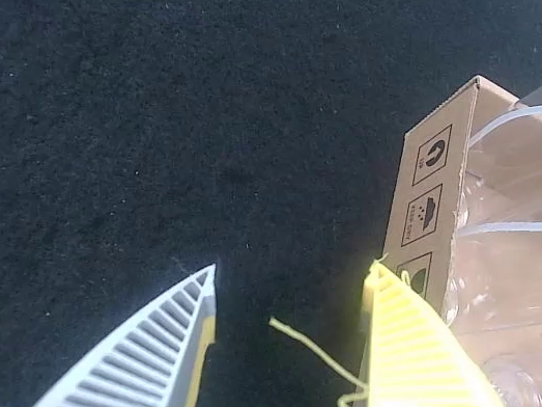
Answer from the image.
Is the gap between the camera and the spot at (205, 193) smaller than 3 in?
No
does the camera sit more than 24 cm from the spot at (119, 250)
No
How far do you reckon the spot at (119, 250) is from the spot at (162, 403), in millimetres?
91 mm
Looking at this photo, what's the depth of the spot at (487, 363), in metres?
0.206 m
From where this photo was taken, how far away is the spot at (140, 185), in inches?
7.1 in
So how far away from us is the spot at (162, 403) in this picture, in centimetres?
8.8 cm
